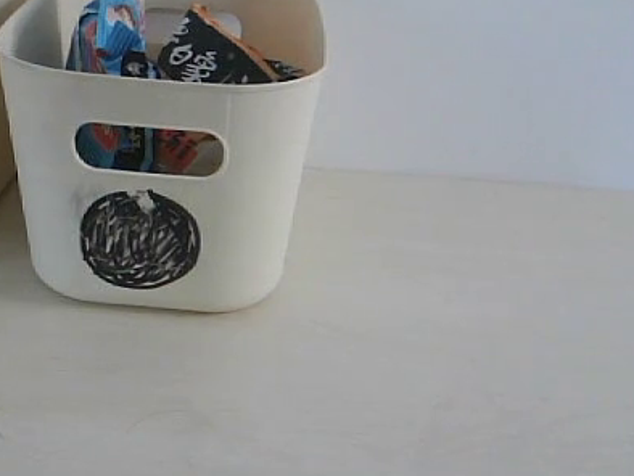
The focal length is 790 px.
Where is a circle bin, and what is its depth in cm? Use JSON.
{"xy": [226, 219], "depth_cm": 43.0}
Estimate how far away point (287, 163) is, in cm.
42.4
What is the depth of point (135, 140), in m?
0.458
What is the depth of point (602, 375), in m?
0.451
